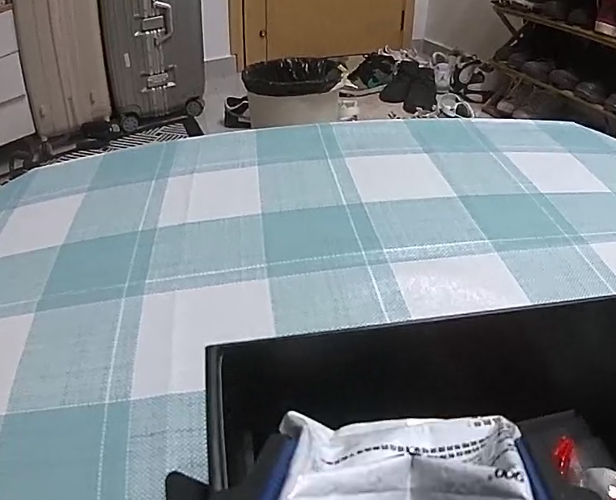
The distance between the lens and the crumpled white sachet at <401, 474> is 99 millimetres.
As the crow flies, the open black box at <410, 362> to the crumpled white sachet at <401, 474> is 65 millimetres.
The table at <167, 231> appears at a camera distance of 340 millimetres.
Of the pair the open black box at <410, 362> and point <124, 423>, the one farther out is point <124, 423>.
